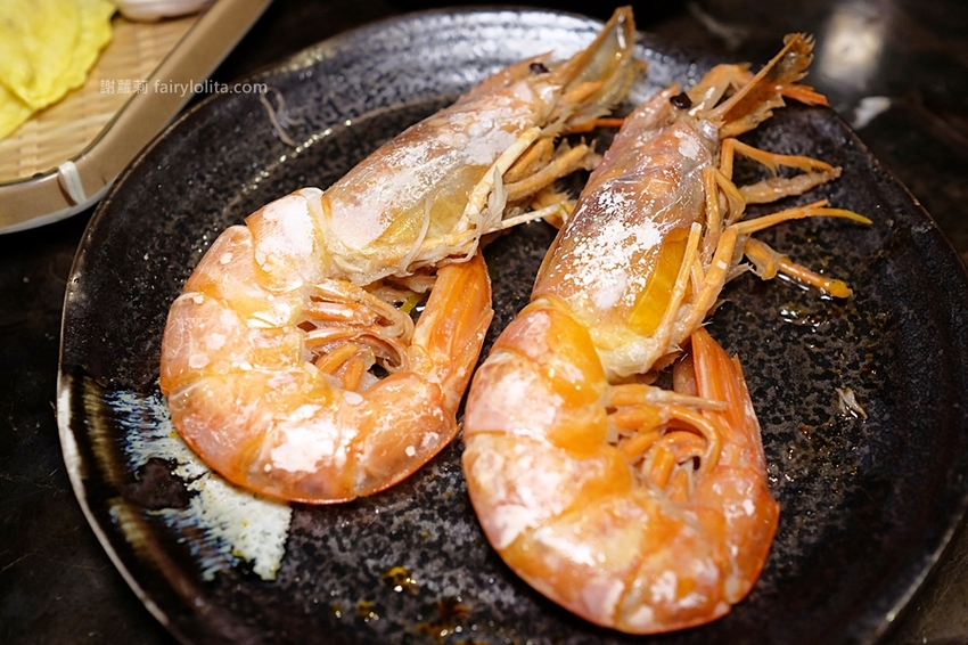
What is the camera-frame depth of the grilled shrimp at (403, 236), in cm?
21.7
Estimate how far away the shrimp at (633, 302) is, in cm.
20.6
